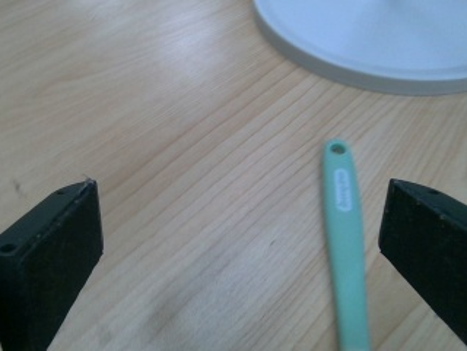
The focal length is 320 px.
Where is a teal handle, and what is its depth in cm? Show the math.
Position in the image: (342, 198)
Opposite edges: (329, 246), (362, 243)
Span in pixels = sqrt((362 - 329)^2 + (246 - 243)^2) = 33 px
Physical span: about 1.5 cm
Distance = focal length * physical span / span in pixels = 320 * 1.5 / 33 = 14.5 cm
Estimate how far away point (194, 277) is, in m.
0.147
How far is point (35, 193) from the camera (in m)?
0.178
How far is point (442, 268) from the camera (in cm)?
7.2
